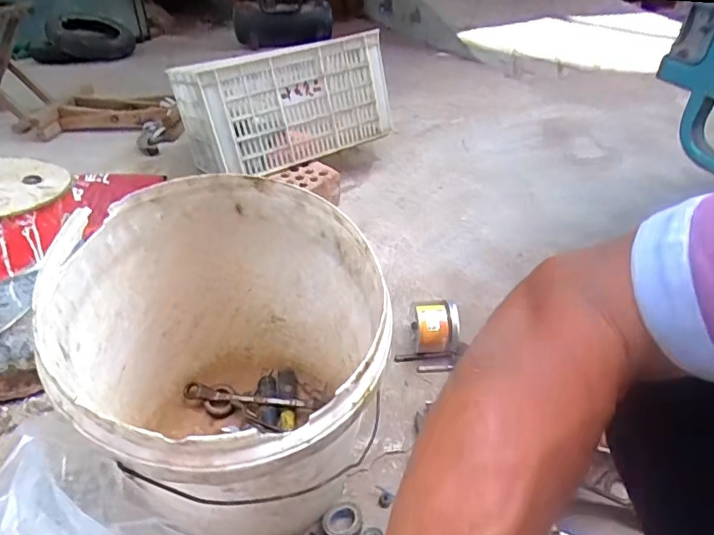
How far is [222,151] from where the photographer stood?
103.3 centimetres

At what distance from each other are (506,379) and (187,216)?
44.5cm

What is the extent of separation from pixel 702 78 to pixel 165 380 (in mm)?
816

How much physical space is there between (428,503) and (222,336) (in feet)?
1.889

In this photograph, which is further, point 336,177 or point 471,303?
point 336,177

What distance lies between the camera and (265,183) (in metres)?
0.569

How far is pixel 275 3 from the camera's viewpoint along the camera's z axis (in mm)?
2157

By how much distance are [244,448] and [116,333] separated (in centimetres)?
28.7

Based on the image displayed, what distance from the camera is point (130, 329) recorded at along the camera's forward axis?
60.6cm

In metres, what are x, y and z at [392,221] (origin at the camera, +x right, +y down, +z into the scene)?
(0.075, -0.098, 1.106)

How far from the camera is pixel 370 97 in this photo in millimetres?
1179

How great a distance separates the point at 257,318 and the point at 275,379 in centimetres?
10.3

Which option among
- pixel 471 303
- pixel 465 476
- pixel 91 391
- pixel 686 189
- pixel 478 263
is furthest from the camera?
pixel 686 189

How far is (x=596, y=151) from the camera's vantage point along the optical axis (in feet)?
4.633

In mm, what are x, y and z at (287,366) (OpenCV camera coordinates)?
(-105, 151, 791)

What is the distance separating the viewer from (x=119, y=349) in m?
0.589

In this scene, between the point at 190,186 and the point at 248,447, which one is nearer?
the point at 248,447

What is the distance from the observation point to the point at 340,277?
0.587 metres

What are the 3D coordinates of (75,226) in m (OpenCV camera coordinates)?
(-0.272, -0.040, 0.502)

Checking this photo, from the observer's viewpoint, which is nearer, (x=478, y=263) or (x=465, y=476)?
(x=465, y=476)

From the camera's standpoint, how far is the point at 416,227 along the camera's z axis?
1.083 m

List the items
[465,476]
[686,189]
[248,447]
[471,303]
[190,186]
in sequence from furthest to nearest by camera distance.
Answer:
[686,189], [471,303], [190,186], [248,447], [465,476]

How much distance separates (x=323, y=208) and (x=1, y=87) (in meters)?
1.450
